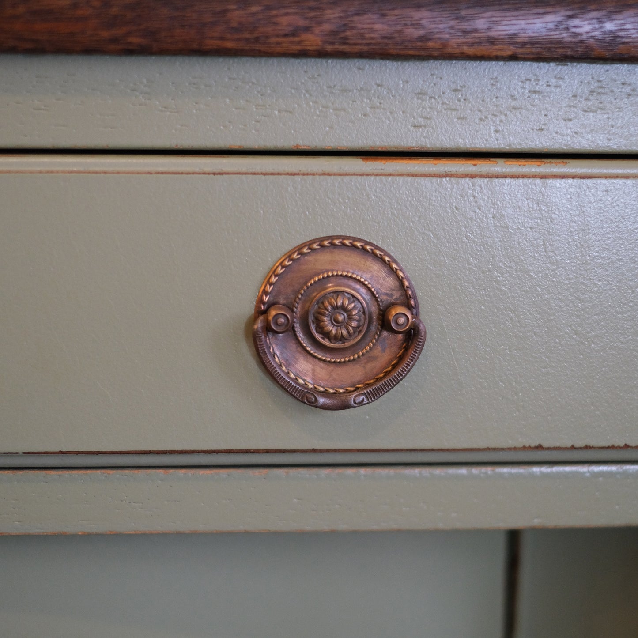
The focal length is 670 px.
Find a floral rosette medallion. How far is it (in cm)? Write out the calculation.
Position in the image: (338, 322)
Edges: (322, 237), (352, 407)
Span in pixels = √((352 - 322)² + (407 - 237)²) = 173 px
Physical span ≈ 5.7 cm
Depth = focal length × physical span / span in pixels = 670 × 5.7 / 173 = 22.1 cm
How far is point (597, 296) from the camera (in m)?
0.230
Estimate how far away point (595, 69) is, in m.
0.222
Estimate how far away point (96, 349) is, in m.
0.224
